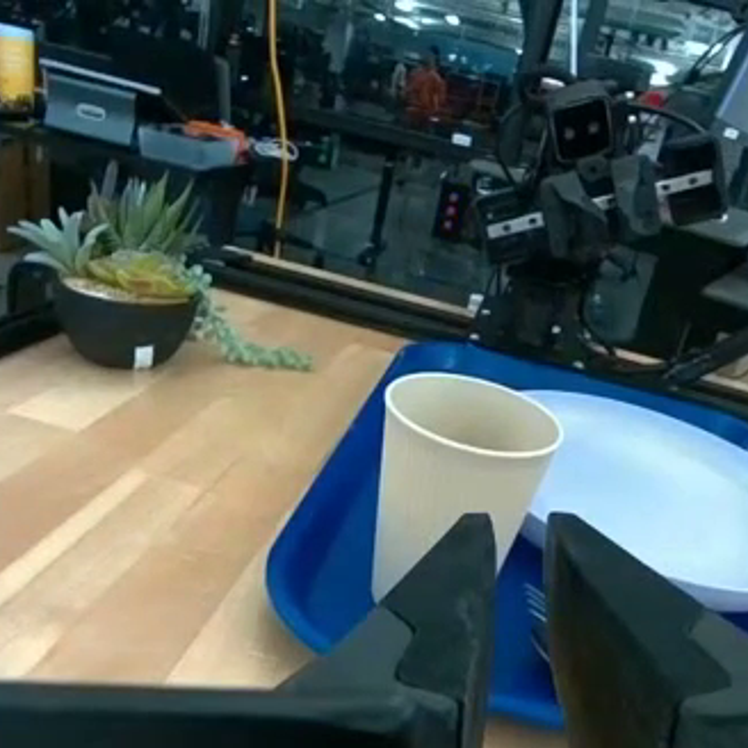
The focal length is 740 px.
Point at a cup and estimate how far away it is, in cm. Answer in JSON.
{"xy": [452, 418], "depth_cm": 36.4}
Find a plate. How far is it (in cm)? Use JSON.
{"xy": [676, 491], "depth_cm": 53.9}
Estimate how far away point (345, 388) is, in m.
0.610
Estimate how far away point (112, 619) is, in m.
0.321
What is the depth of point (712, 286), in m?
1.124
